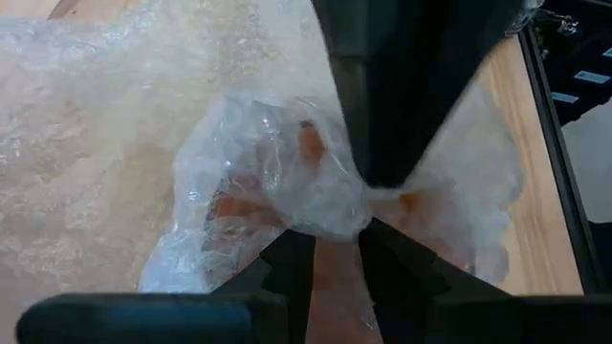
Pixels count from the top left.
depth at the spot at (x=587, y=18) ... 38.6 cm
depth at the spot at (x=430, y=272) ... 6.5 cm
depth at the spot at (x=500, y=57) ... 33.0 cm
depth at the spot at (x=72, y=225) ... 19.0 cm
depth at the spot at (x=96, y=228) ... 19.1 cm
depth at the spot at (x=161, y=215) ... 20.1 cm
